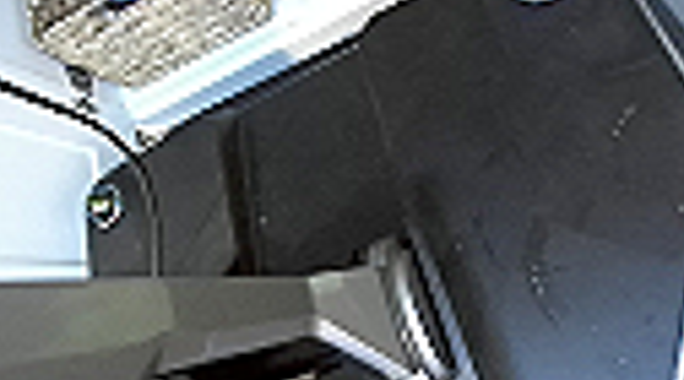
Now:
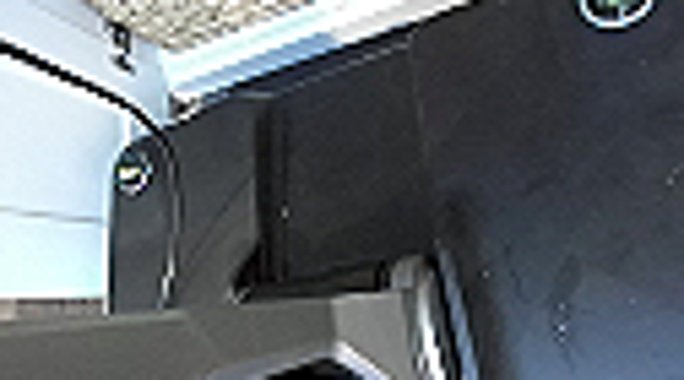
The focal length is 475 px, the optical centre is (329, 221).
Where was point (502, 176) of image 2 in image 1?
[461, 153]
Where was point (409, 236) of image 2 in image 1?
[383, 226]
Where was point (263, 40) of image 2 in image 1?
[219, 67]
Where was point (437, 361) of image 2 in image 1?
[420, 329]
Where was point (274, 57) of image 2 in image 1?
[232, 81]
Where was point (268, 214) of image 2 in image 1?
[244, 226]
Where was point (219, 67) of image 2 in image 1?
[180, 99]
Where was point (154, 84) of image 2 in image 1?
[120, 121]
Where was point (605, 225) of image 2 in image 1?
[563, 183]
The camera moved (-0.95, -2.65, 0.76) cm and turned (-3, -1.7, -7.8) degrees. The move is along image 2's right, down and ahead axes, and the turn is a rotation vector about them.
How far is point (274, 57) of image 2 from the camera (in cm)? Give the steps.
In image 1: (232, 81)
Lens distortion: small
With the camera's turn undone = (232, 81) rotated by (3, 1.7, 7.8) degrees = (267, 43)
Parallax in y = 43 - 57 = -14 px
Pixels from centre = 43 - 221 = -178 px
Depth = (focal length · move down - pixels from centre · move ahead) / parallax = (475 · (-2.65) - (-178) · 0.76) / (-14) = (-1258.75 - (-135.28)) / (-14) = -1123.47 / (-14) = 80.2 cm
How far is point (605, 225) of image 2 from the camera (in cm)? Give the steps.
In image 1: (563, 183)
Lens distortion: small
With the camera's turn undone = (563, 183) rotated by (3, 1.7, 7.8) degrees = (586, 191)
Parallax in y = 191 - 225 = -34 px
Pixels from centre = 191 - 221 = -30 px
Depth = (focal length · move down - pixels from centre · move ahead) / parallax = (475 · (-2.65) - (-30) · 0.76) / (-34) = (-1258.75 - (-22.8)) / (-34) = -1235.95 / (-34) = 36.4 cm
